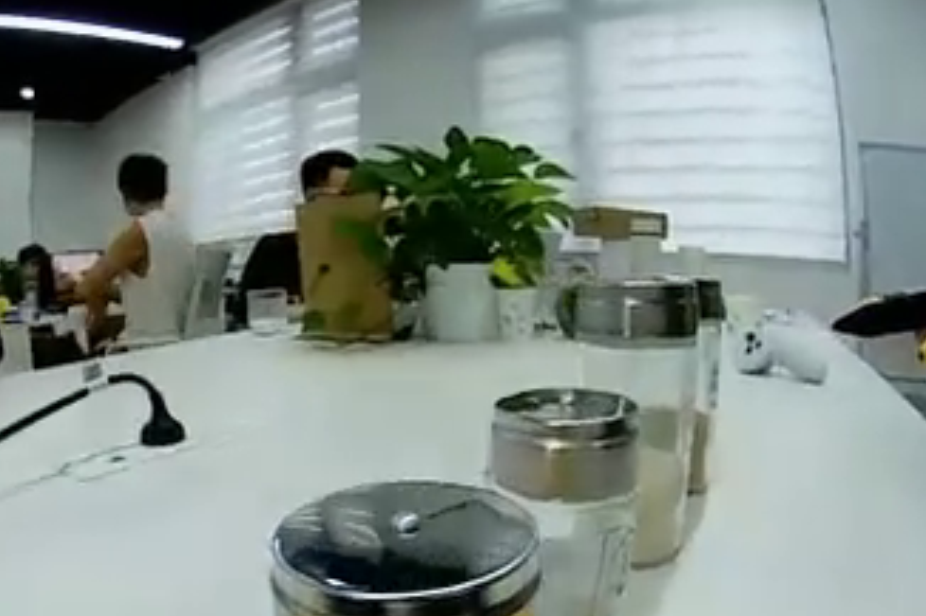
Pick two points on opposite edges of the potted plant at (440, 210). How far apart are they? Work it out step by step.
Real size ~ 34.7 cm
Edges: (370, 158), (536, 282)
Size in pixels = sqrt((536 - 370)**2 + (282 - 158)**2) = 207 px
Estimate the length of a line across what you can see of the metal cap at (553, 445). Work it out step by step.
Real size ~ 4.0 cm
Edges: (492, 445), (634, 445)
Size in pixels = 634 - 492 = 142 px
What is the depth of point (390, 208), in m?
0.951
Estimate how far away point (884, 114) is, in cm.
161.1
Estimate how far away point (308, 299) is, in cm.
101.3
